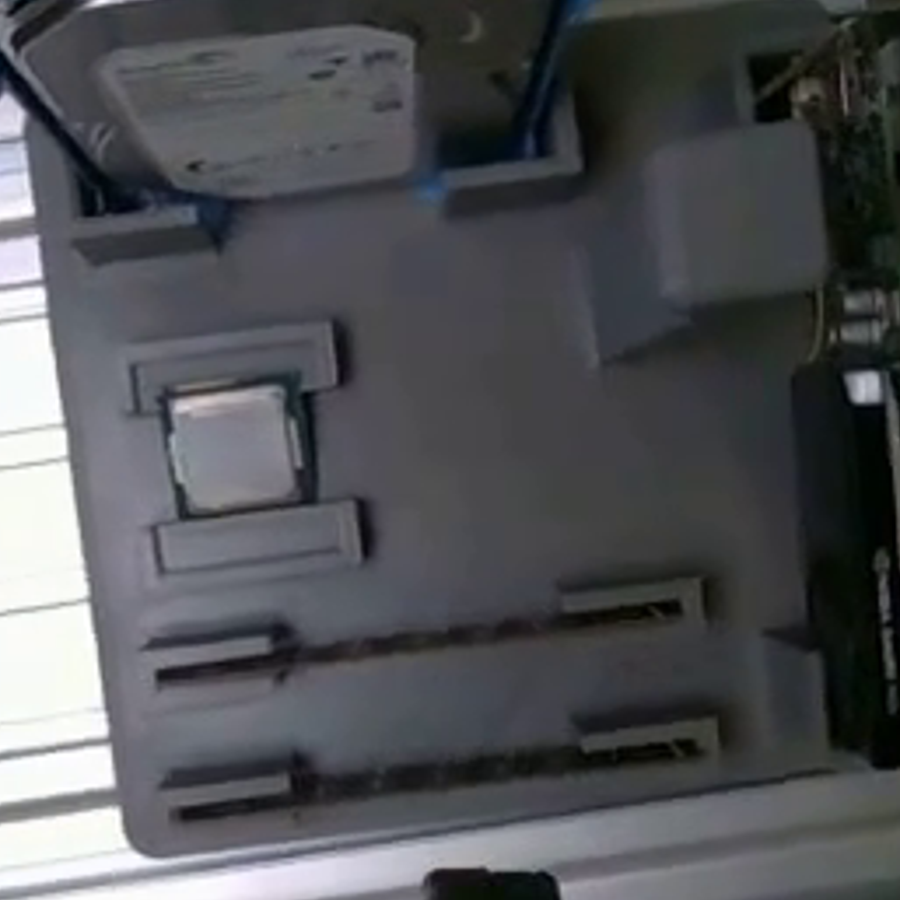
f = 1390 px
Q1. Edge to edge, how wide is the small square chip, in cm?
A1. Just about 3.5 cm.

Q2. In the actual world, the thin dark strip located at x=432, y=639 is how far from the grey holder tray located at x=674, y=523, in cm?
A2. Approximately 7.2 cm.

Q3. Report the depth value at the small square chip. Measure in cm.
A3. Somewhere near 36.1 cm.

